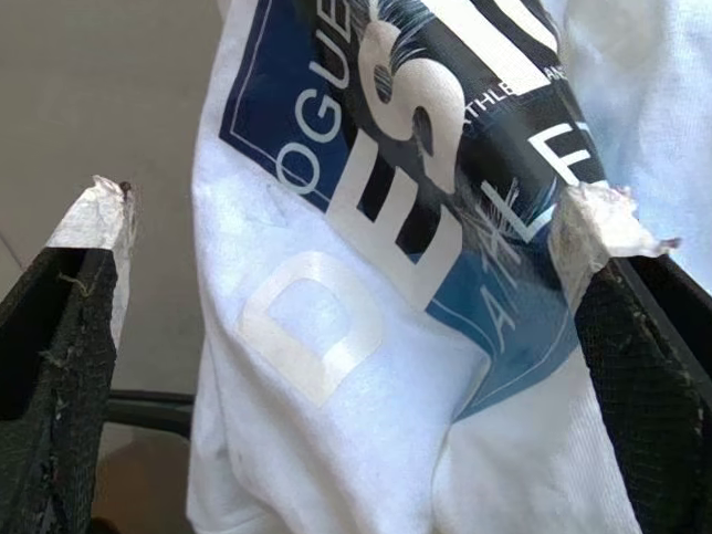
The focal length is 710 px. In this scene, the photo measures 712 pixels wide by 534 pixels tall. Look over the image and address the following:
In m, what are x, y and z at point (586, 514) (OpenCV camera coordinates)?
(0.042, 0.045, 0.140)

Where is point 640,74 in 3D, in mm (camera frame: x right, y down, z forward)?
(59, -41, 157)

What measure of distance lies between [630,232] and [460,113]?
5.8 cm

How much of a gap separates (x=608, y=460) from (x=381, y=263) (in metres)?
0.09

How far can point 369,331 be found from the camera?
7.83 inches

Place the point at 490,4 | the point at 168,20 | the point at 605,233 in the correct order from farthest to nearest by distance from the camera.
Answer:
the point at 168,20, the point at 490,4, the point at 605,233

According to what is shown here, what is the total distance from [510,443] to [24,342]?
102 millimetres

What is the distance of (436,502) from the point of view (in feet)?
0.56

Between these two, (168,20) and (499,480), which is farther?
(168,20)

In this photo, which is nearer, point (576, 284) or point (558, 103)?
point (576, 284)

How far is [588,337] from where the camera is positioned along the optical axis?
109 millimetres

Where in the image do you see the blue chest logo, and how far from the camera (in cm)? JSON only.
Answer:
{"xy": [418, 107], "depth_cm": 16.6}

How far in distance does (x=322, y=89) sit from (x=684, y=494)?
6.05 inches

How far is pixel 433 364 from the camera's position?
193 mm

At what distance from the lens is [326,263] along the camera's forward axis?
213 millimetres

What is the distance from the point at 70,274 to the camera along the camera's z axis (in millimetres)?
98

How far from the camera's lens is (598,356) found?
0.10 m

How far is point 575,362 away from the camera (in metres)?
0.14
